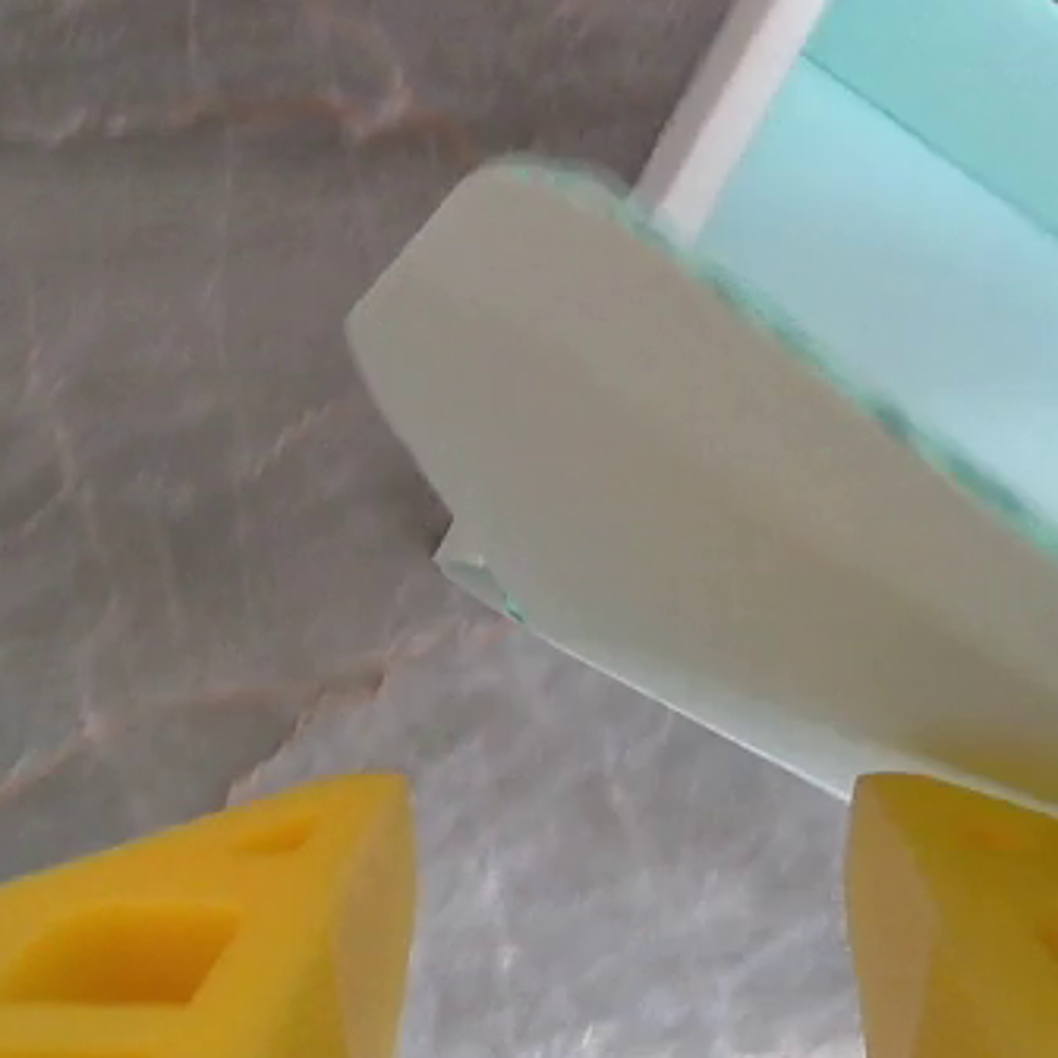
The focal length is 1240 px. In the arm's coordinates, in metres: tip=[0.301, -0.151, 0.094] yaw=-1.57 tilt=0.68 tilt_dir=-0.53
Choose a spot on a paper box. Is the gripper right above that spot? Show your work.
Paper box: at (977, 313)
Spot straight below the gripper: (406, 699)
Error right in the picture: about 0.094 m
Error up in the picture: about 0.058 m
Picture right, in the arm's axes = (cos(yaw), sin(yaw)) = (cos(-1.57), sin(-1.57)) = (0.001, -1.000)
Picture up, in the arm's axes = (-sin(yaw), cos(yaw)) = (1.000, 0.001)
Move = error right * picture right + error up * picture up = 0.094 * (0.001, -1.000) + 0.058 * (1.000, 0.001) = (0.058, -0.094) m
Target = tip + move = (0.301, -0.151) + (0.058, -0.094) = (0.359, -0.245) m
Distance to move = sqrt(0.058^2 + (-0.094)^2) = 0.110 m
Lined up (within 0.02 m)? 0.110 >= 0.02, so no
